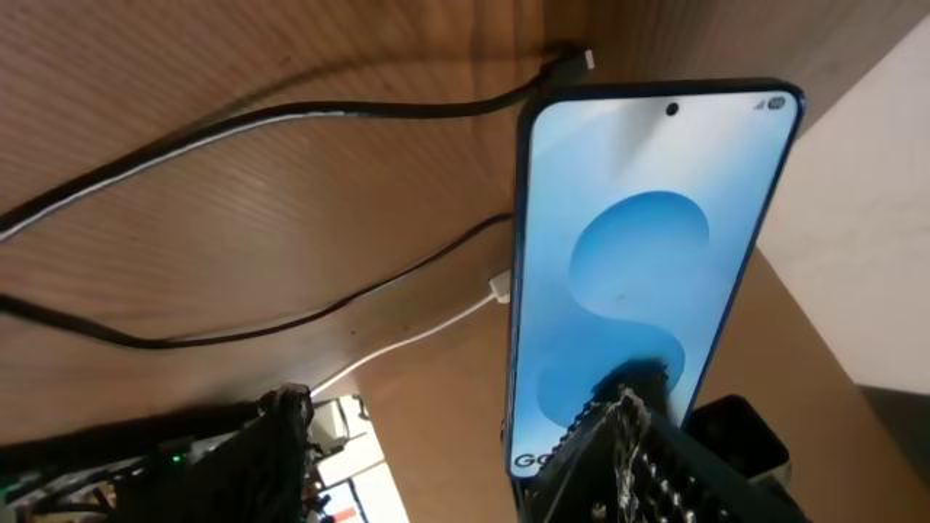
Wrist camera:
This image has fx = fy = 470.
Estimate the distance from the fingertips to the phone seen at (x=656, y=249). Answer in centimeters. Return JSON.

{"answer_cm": 7.9}

